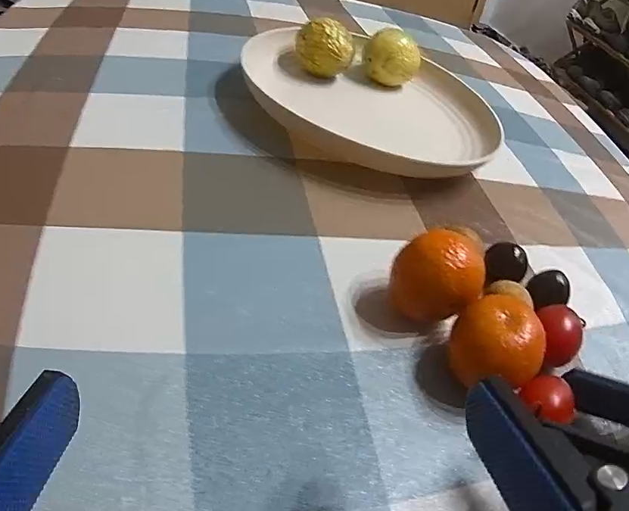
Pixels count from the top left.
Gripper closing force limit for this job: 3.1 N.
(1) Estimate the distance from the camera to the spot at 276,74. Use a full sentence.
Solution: The camera is separated from the spot at 276,74 by 37.0 cm.
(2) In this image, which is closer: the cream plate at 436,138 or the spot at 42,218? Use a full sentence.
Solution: Between the cream plate at 436,138 and the spot at 42,218, the lens is nearest to the spot at 42,218.
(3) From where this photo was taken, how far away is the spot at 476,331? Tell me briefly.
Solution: The spot at 476,331 sits 19.1 cm from the camera.
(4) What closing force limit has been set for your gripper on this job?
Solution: The gripper closing force limit is 3.1 N.
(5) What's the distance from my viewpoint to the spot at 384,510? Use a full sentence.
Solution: From the look of it, the spot at 384,510 is 16.0 cm from the camera.
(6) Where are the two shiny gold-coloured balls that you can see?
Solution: The two gold-coloured balls are on the cream plate.
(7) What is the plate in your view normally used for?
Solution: A plate is normally used for holding or serving food.
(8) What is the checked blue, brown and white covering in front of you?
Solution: A tablecloth.
